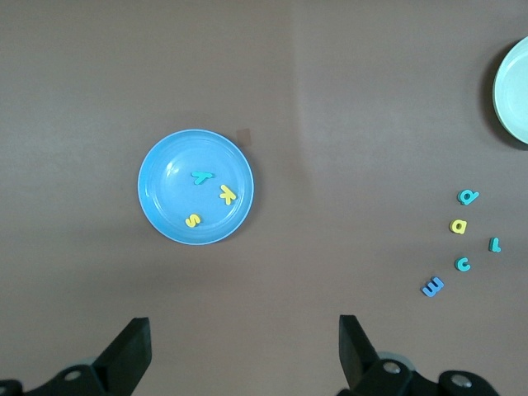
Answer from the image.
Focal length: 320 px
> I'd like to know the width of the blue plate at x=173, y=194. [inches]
around 7.8 inches
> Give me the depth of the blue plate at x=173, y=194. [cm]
around 56.5 centimeters
